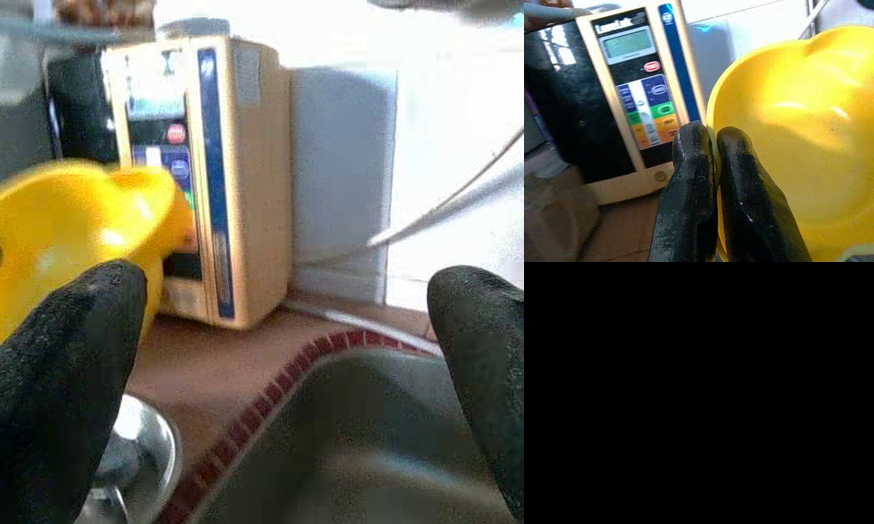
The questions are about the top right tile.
Can you tell me which is farther away, the spot at pixel (564,166) or the yellow bowl located at (797,142)?
A: the spot at pixel (564,166)
B: the yellow bowl located at (797,142)
A

Can you tell me which is farther away, the spot at pixel (571,34) or the spot at pixel (821,175)?
A: the spot at pixel (821,175)
B: the spot at pixel (571,34)
B

Can you tell me which is farther away, the spot at pixel (679,87) or the spot at pixel (744,68)?
A: the spot at pixel (744,68)
B: the spot at pixel (679,87)
B

Quick one: depth of the spot at pixel (638,125)?
A: 70.9 cm
B: 32.6 cm
C: 154.2 cm
B

In the actual world, the yellow bowl located at (797,142) is how far from the spot at pixel (821,175)?
A: 1.2 cm
B: 0.5 cm
C: 2.6 cm
C

what depth is the spot at pixel (580,169) at
A: 19.9 cm
B: 33.9 cm
B

